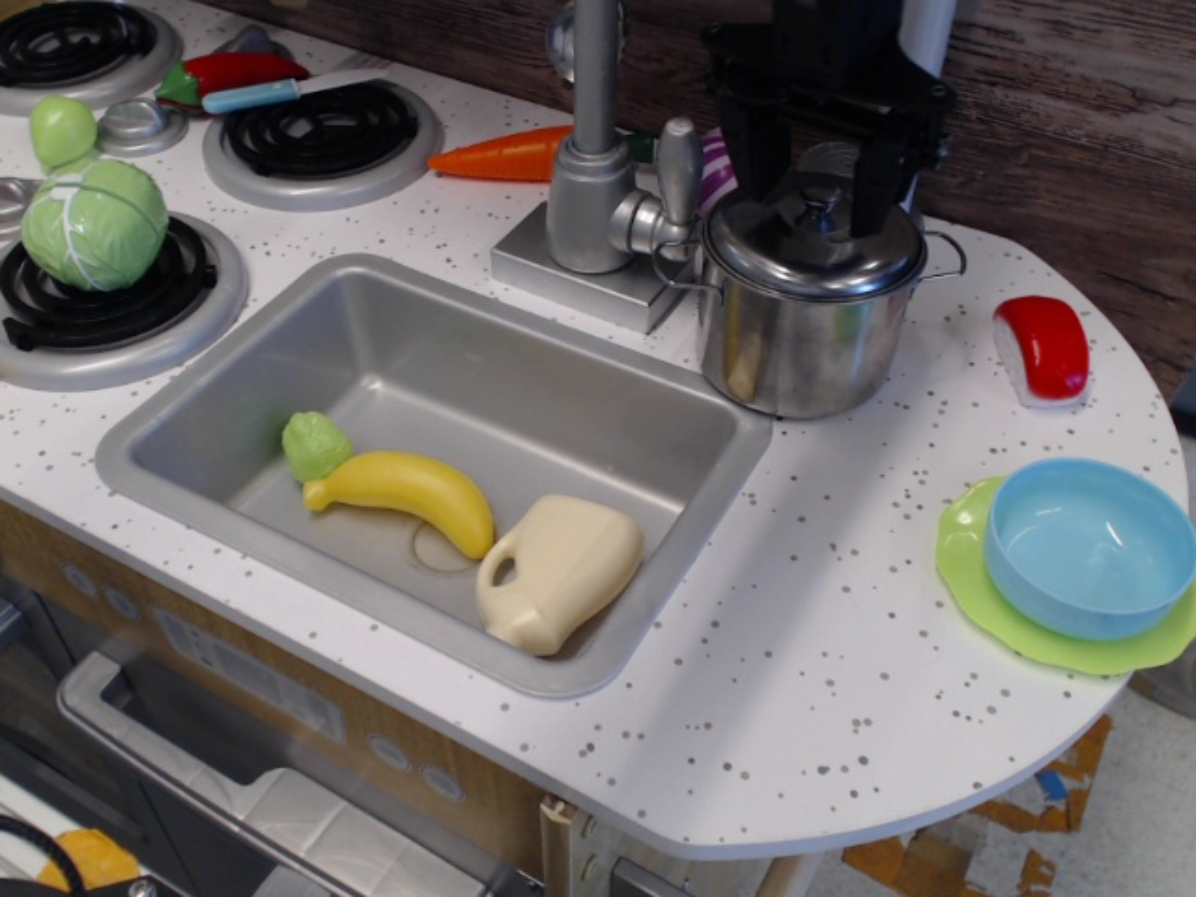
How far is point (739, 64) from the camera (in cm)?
43.6
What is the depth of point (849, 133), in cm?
42.4
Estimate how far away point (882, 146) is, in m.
0.407
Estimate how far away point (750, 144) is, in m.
0.455
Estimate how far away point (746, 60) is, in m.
0.423
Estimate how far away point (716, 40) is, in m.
0.429
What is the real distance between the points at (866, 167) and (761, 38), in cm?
6.3
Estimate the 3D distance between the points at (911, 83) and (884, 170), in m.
0.031
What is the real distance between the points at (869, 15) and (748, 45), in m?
0.048
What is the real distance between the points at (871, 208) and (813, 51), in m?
0.066
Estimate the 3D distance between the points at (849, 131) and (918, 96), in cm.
3.3
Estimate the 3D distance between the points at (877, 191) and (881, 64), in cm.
4.5
